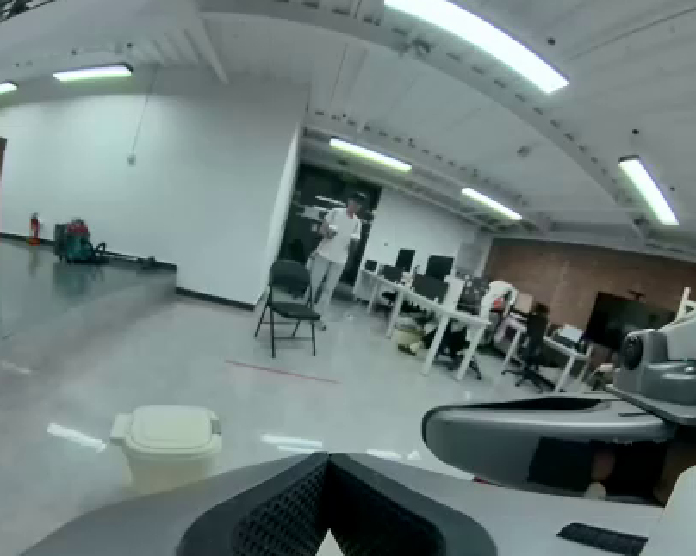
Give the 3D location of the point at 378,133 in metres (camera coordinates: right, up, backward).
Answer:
(0.459, 2.122, -3.707)

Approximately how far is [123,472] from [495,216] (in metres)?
6.59

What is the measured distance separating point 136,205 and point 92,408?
8.897ft

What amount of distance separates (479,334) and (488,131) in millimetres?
2326

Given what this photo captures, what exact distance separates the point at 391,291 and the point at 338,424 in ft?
13.72

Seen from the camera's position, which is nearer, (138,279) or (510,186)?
(138,279)

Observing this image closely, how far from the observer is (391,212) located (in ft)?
18.15

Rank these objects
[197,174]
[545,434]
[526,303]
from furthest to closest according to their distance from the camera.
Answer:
[526,303]
[197,174]
[545,434]

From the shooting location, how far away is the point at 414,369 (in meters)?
2.66

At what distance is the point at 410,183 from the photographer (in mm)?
5302

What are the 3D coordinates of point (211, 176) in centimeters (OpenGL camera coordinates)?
(-155.1, 123.9, -278.1)

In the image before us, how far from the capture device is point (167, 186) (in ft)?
8.78

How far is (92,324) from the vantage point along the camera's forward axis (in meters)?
1.33

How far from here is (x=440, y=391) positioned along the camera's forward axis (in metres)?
2.25

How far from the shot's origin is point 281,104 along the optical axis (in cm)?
284.6

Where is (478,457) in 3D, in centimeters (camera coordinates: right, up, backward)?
(5.8, -7.3, -9.0)

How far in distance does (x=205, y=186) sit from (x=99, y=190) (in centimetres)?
147.2

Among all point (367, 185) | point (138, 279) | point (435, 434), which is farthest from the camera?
point (367, 185)

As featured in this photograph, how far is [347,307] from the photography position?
4.75 metres

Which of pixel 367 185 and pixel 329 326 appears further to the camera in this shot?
pixel 367 185

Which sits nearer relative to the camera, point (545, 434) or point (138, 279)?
point (545, 434)

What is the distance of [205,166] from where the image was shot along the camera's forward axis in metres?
2.75

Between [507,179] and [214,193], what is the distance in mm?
4105
